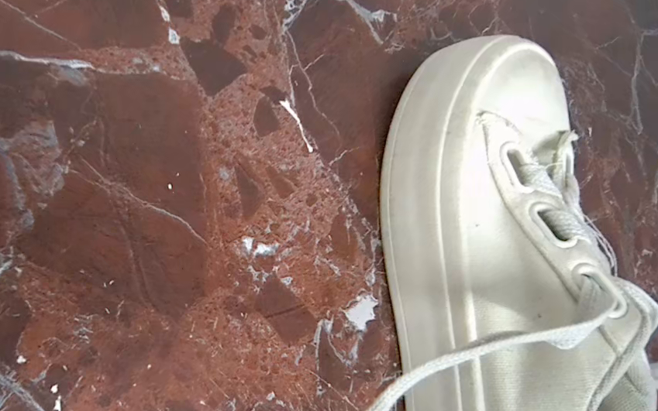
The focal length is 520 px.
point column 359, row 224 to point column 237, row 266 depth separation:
5.3 centimeters
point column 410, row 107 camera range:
29.6 centimeters
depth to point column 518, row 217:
26.6 centimeters
